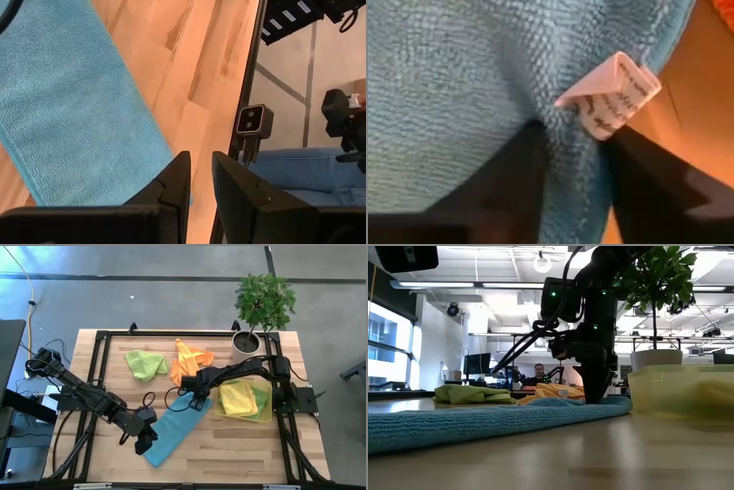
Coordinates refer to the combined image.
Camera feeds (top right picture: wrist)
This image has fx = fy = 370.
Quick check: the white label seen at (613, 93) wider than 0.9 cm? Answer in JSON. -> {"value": true}
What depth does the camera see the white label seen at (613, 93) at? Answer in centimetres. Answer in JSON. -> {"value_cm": 9.1}
